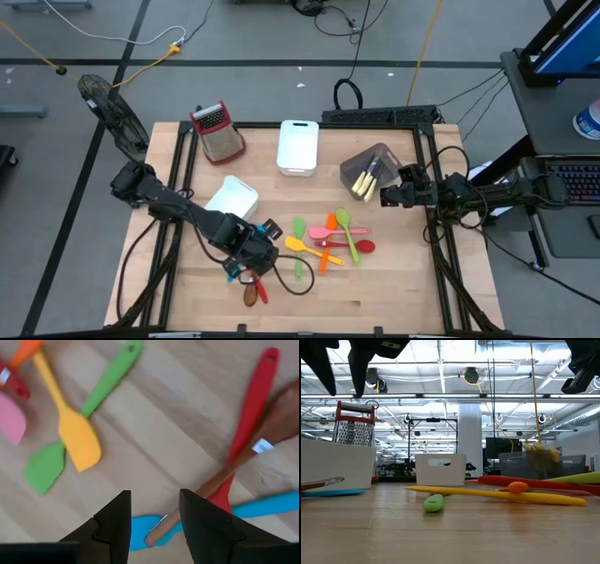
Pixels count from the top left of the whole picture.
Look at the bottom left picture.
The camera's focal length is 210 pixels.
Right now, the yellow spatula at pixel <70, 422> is 15 cm from the gripper tips.
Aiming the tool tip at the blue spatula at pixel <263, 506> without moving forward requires 11 cm right and 5 cm down.
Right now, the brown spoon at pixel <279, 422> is 14 cm from the gripper tips.
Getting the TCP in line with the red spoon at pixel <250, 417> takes 9 cm right and 3 cm up.
